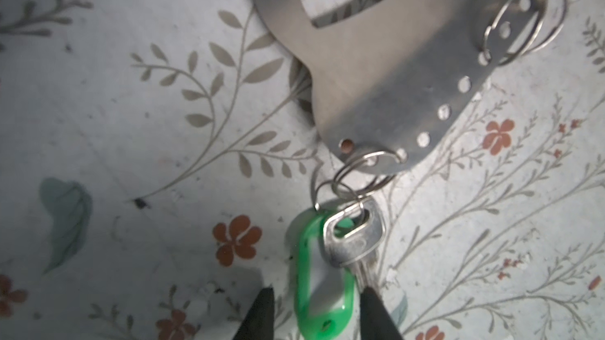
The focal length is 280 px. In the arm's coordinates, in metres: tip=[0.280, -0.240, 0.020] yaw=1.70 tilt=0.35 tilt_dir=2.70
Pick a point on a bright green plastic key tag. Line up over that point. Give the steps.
Bright green plastic key tag: pixel (320, 284)
Where the gripper would land: (311, 297)
Offset right in the picture: about 0.003 m
Offset up in the picture: about 0.004 m
Picture right, in the arm's axes = (cos(yaw), sin(yaw)) = (cos(1.70), sin(1.70)) = (-0.129, 0.992)
Picture up, in the arm's axes = (-sin(yaw), cos(yaw)) = (-0.992, -0.129)
Move = offset right * picture right + offset up * picture up = 0.003 * (-0.129, 0.992) + 0.004 * (-0.992, -0.129) = (-0.004, 0.002) m
Target = tip + move = (0.280, -0.240) + (-0.004, 0.002) = (0.276, -0.238) m
Distance to move = sqrt((-0.004)^2 + 0.002^2) = 0.004 m
Lined up before the move (within 0.02 m)? 0.004 < 0.02, so yes
